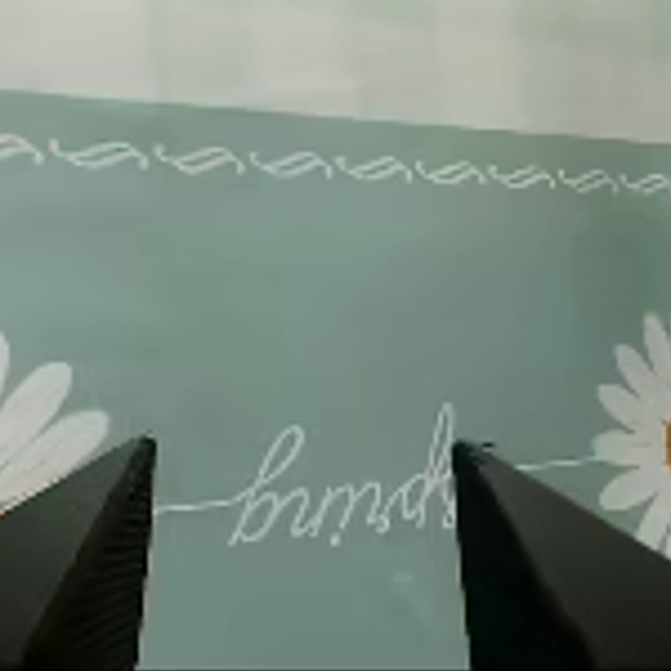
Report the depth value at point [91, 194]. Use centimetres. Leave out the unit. 34.1
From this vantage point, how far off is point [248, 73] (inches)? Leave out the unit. 14.6
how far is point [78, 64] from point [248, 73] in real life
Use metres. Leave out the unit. 0.060
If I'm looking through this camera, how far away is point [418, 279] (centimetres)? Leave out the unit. 40.0
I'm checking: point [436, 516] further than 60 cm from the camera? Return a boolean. false
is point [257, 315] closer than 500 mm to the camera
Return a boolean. true
